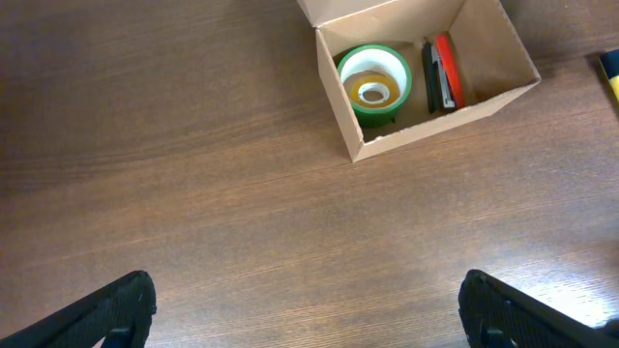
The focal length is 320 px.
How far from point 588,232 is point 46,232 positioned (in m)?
0.69

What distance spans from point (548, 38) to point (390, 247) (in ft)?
1.18

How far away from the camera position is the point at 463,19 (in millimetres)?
400

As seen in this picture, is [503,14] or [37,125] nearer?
[503,14]

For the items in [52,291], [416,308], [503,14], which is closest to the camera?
[503,14]

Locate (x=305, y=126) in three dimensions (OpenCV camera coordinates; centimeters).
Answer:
(-0.8, -6.5, 42.3)

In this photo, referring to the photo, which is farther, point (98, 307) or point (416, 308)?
point (416, 308)

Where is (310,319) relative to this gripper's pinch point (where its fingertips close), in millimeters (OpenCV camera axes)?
(1, 141, 282)

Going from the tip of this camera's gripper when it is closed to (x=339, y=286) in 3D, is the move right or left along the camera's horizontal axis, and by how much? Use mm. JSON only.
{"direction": "right", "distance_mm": 37}

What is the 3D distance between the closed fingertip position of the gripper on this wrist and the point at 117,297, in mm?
51

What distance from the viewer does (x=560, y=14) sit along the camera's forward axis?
427 mm

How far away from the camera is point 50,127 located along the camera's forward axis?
1.468 feet

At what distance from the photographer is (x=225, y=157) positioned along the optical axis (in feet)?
1.38

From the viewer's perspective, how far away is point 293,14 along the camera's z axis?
45.6 centimetres

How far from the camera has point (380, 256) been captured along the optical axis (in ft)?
1.26

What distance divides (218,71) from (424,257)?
37.3 cm

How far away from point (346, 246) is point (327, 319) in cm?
8.9

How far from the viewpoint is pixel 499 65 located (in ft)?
1.17

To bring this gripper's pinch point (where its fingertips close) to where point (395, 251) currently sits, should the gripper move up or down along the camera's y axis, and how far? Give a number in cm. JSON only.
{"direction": "down", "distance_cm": 6.1}

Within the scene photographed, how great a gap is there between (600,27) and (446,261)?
381 millimetres

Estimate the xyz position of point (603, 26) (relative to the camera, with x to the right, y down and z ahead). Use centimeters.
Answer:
(39.4, -20.0, 42.0)

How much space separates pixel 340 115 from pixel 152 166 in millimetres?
263

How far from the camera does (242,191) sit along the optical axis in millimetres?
411

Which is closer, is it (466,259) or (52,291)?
(466,259)

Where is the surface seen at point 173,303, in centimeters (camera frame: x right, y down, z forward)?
(-17.2, 16.1, 39.1)

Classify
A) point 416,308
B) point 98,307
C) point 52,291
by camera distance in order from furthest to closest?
point 52,291, point 416,308, point 98,307

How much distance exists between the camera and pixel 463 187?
39.4cm
